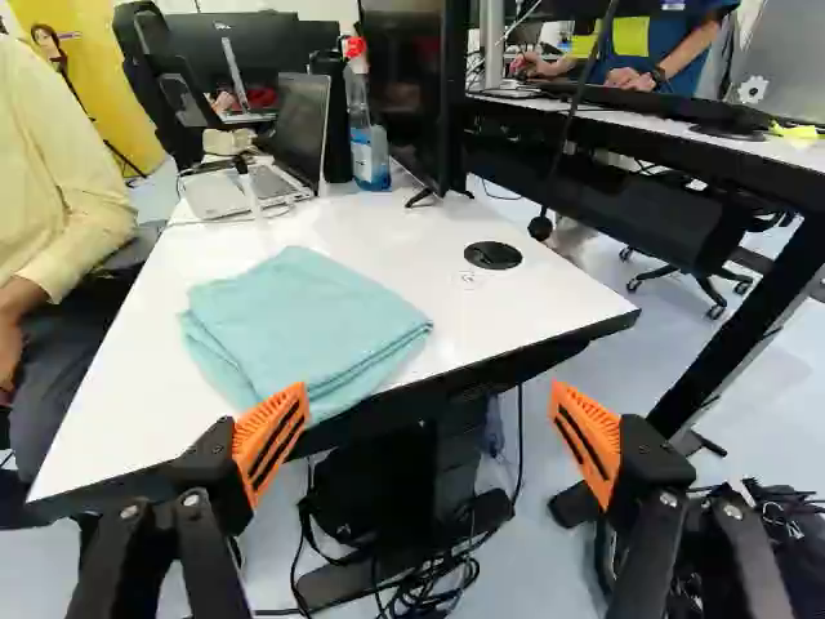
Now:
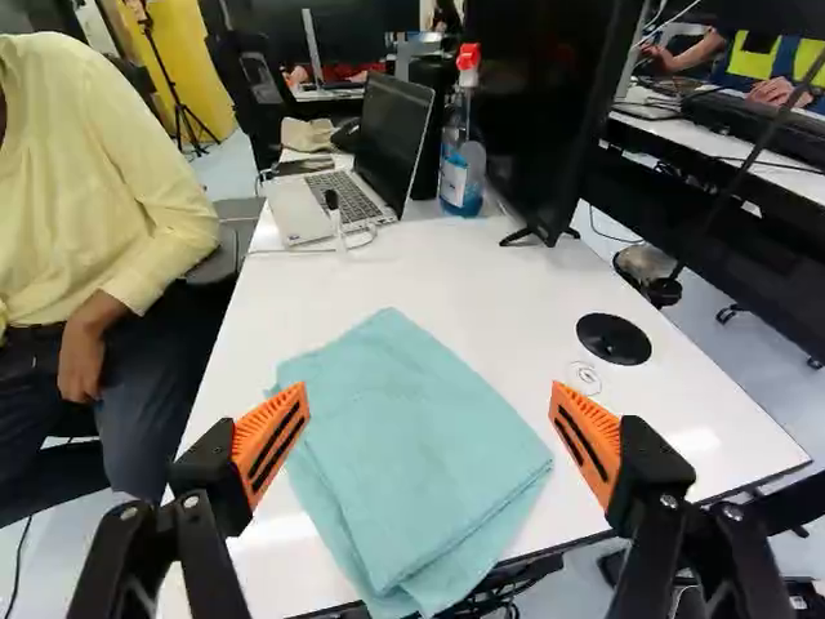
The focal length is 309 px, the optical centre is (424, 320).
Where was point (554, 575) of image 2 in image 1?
[508, 526]
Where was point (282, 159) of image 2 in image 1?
[204, 161]
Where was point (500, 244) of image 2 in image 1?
[406, 206]
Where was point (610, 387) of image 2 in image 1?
[485, 284]
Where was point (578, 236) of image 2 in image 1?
[472, 197]
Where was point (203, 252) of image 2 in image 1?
[121, 239]
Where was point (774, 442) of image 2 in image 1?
[609, 302]
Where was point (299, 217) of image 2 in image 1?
[216, 196]
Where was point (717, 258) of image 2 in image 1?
[574, 196]
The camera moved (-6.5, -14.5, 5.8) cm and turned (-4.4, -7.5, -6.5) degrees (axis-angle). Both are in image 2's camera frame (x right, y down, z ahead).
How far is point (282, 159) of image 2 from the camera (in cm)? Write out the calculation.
In image 1: (204, 161)
Lens distortion: small
Corrected for the turn = (204, 161) rotated by (4.4, 7.5, 6.5) degrees = (271, 122)
Parallax in y = 122 - 159 = -37 px
Pixels from centre = 122 - 320 = -198 px
Depth = (focal length * move down - pixels from centre * move ahead) / parallax = (309 * (-14.5) - (-198) * 5.8) / (-37) = (-4480.5 - (-1148.4)) / (-37) = -3332.1 / (-37) = 90.1 cm
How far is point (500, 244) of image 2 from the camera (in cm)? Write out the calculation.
In image 1: (406, 206)
Lens distortion: small
Corrected for the turn = (406, 206) rotated by (4.4, 7.5, 6.5) degrees = (461, 179)
Parallax in y = 179 - 244 = -65 px
Pixels from centre = 179 - 320 = -141 px
Depth = (focal length * move down - pixels from centre * move ahead) / parallax = (309 * (-14.5) - (-141) * 5.8) / (-65) = (-4480.5 - (-817.8)) / (-65) = -3662.7 / (-65) = 56.3 cm
